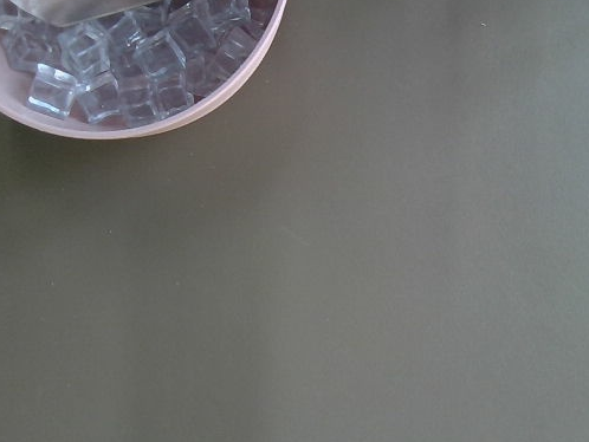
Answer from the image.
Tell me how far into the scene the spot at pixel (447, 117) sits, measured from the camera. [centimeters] 35.9 cm or so.
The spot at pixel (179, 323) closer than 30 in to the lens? yes
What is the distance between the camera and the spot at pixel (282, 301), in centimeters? The depth is 36.5 cm.
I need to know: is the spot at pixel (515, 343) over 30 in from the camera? no
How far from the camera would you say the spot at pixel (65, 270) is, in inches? The camera is 14.8 in from the spot at pixel (65, 270).
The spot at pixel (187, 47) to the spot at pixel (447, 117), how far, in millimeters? Just about 172 mm.
